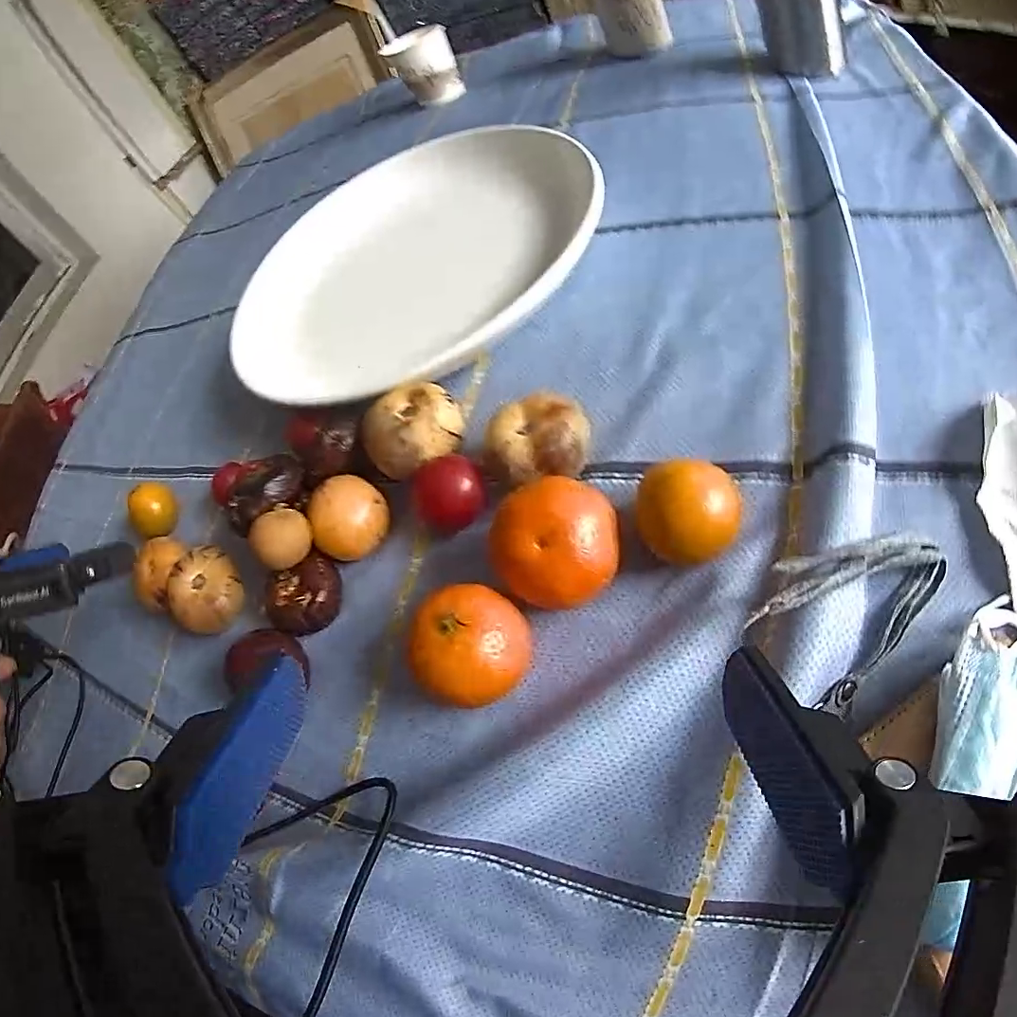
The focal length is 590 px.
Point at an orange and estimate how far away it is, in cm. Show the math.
Location: (467, 644)
Edge pixels: (406, 643), (532, 648)
Apparent size = sqrt((532 - 406)**2 + (648 - 643)**2) = 126 px
Actual size ~ 4.4 cm
Distance = focal length * actual size / apparent size = 590 * 4.4 / 126 = 20.6 cm
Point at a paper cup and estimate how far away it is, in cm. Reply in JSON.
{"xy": [423, 64], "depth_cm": 48.2}
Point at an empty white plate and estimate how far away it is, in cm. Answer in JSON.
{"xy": [418, 268], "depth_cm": 35.2}
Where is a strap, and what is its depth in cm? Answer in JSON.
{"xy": [848, 566], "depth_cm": 17.1}
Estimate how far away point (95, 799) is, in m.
0.059
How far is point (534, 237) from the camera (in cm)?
32.5
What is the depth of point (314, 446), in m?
0.269
